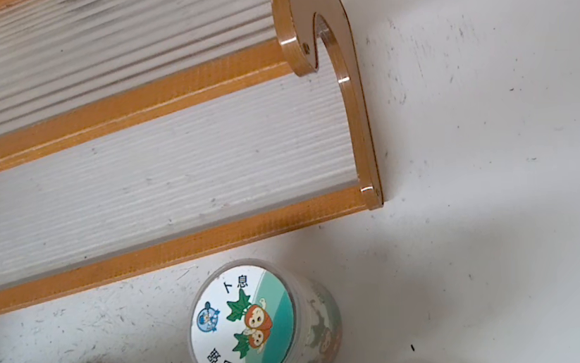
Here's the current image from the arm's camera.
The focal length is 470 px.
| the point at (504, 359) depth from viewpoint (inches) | 12.6 |
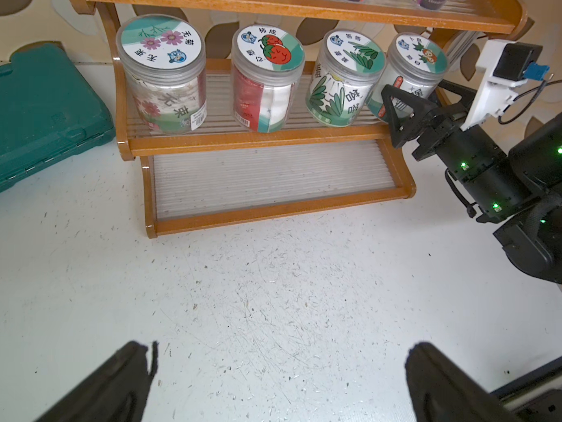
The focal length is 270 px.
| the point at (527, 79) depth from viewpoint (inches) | 11.8 |
